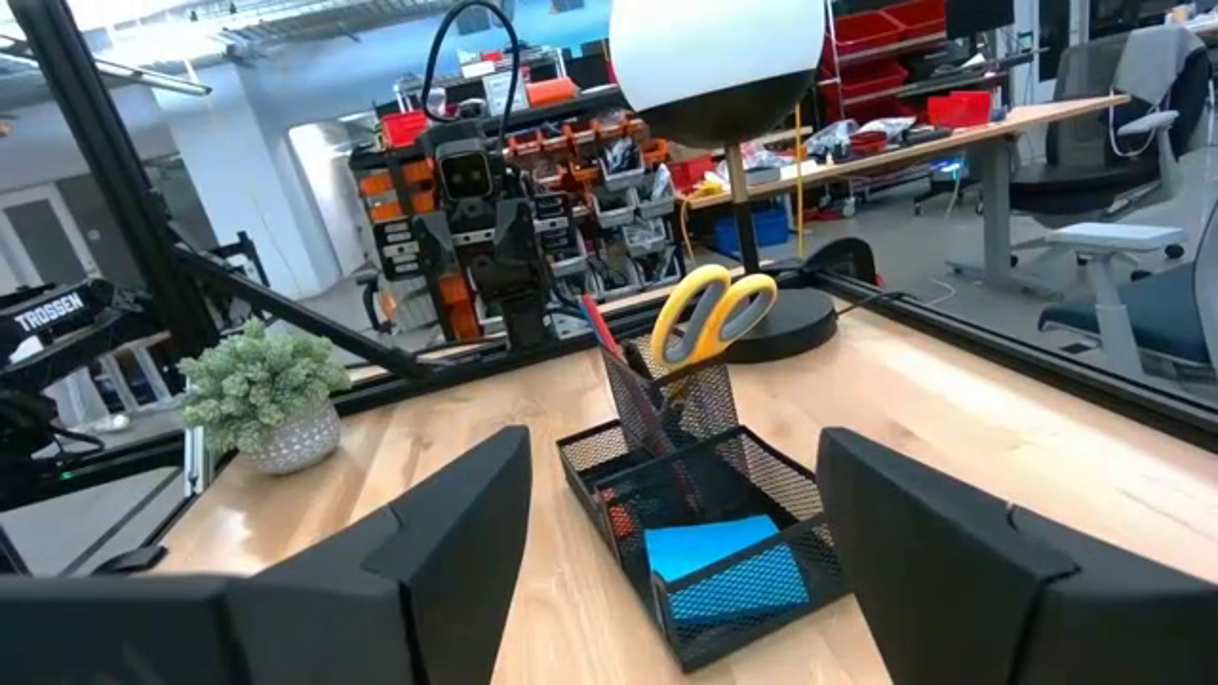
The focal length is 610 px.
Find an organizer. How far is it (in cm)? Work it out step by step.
Pixel: (705, 510)
Edge pixels: (614, 357), (781, 625)
Size in pixels = √((781 − 614)² + (625 − 357)²) = 316 px
True size ≈ 19.1 cm
Distance from the camera = focal length × true size / size in pixels = 610 × 19.1 / 316 = 36.9 cm
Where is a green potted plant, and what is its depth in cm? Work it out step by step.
Pixel: (263, 377)
Edge pixels: (245, 453), (279, 336)
Size in pixels = √((279 − 245)² + (453 − 336)²) = 122 px
True size ≈ 11.2 cm
Distance from the camera = focal length × true size / size in pixels = 610 × 11.2 / 122 = 56.0 cm
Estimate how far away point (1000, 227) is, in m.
2.879
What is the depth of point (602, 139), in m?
2.264
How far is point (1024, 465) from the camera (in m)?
0.371
